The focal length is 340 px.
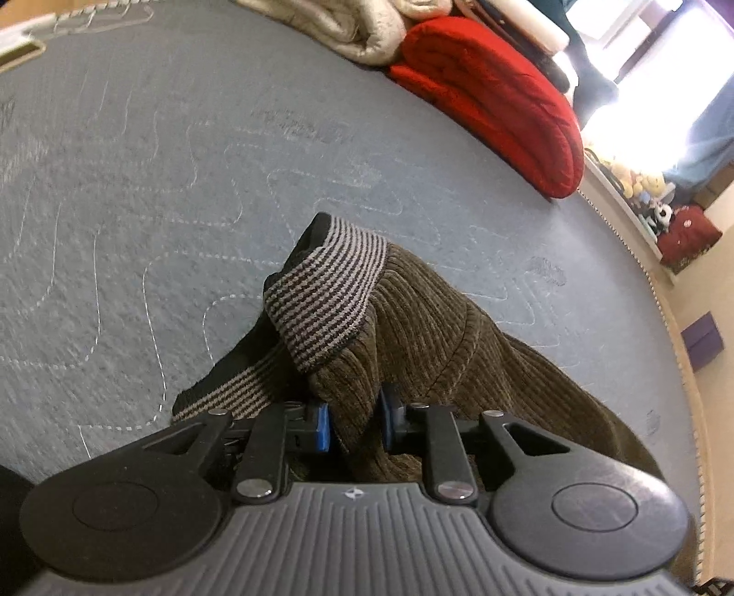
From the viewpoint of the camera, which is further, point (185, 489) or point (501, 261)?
point (501, 261)

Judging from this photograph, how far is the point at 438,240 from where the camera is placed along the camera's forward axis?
379 millimetres

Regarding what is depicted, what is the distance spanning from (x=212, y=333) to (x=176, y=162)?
0.561ft

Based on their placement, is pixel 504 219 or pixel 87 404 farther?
pixel 504 219

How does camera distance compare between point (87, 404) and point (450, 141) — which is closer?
point (87, 404)

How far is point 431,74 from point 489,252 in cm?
56.2

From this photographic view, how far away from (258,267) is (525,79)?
751 millimetres

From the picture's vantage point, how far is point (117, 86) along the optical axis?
262mm

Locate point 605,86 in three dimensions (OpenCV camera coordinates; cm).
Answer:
(72.5, -66.4, 64.8)

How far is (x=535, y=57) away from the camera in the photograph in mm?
615

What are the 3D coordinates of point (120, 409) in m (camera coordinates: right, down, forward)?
(-0.127, 0.053, 0.140)

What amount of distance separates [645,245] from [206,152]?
177.7 centimetres

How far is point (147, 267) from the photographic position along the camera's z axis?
189 mm

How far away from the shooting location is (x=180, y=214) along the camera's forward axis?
224mm

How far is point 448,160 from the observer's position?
0.557 meters

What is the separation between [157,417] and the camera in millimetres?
149

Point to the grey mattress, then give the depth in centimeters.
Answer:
(138, 184), 21.6 centimeters

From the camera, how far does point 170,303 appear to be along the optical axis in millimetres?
187
